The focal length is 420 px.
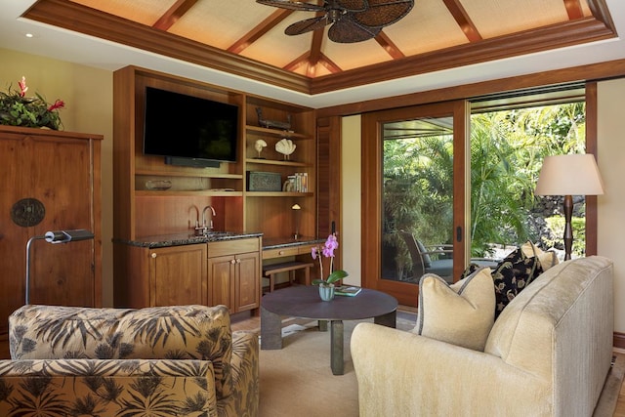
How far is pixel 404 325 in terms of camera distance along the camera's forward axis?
13.9ft

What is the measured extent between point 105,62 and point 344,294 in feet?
9.55

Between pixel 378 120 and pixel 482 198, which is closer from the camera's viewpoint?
pixel 378 120

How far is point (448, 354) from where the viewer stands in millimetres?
1712

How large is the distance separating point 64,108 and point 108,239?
124 centimetres

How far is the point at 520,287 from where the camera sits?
6.99 feet

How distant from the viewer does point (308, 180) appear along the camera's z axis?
5.79 m

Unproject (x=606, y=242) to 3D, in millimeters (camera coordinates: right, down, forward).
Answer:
(2608, 303, 3734)

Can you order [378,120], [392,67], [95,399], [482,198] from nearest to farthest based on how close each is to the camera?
[95,399] → [392,67] → [378,120] → [482,198]

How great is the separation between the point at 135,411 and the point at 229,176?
368cm

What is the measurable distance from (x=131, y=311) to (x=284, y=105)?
14.7 ft

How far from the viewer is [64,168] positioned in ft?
10.1

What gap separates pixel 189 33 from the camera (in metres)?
3.85

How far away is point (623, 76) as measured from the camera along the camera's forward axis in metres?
3.63

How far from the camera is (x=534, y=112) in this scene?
645 centimetres

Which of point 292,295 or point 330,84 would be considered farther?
point 330,84

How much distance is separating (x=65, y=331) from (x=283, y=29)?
3589 mm

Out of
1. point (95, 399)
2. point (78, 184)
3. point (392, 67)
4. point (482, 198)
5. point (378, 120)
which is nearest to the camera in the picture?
point (95, 399)

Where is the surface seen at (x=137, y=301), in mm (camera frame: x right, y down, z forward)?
(-1572, 832, 3779)

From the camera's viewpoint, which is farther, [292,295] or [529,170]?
[529,170]

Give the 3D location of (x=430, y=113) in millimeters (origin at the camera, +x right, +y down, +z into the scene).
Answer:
(1329, -1070, 4762)

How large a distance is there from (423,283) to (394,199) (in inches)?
132

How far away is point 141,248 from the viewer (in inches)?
146
